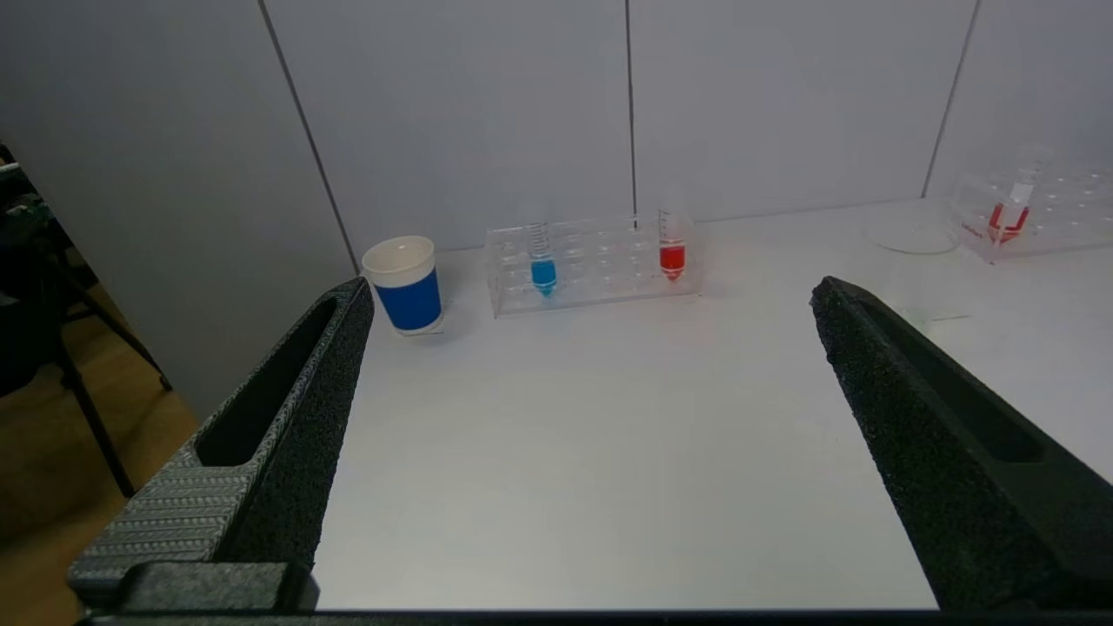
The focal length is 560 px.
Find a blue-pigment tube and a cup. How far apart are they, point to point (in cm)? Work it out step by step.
Blue-pigment tube: at (543, 268), depth ~ 64.5 cm
Cup: at (400, 263), depth ~ 63.0 cm
Offset across the image ~ 16.0 cm
Depth offset = 64.5 - 63.0 = 1.5 cm
Distance = sqrt(offset across the image**2 + depth offset**2) = sqrt(16.0**2 + 1.5**2) = 16.1 cm
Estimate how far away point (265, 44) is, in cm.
65.8
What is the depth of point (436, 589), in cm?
39.3
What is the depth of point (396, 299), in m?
0.613
